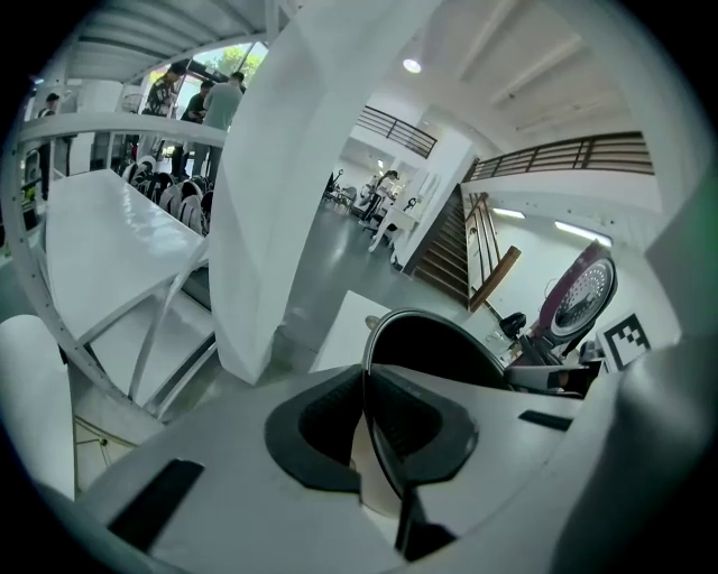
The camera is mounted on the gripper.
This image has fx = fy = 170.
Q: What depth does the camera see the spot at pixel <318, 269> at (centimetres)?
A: approx. 171.4 centimetres
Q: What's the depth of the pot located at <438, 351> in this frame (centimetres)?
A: approx. 16.9 centimetres
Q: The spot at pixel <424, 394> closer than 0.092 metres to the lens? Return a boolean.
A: true
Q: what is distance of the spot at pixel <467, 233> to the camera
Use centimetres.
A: approx. 348.0 centimetres
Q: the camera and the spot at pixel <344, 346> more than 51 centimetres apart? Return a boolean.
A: false
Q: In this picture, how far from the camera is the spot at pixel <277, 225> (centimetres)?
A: approx. 38.7 centimetres
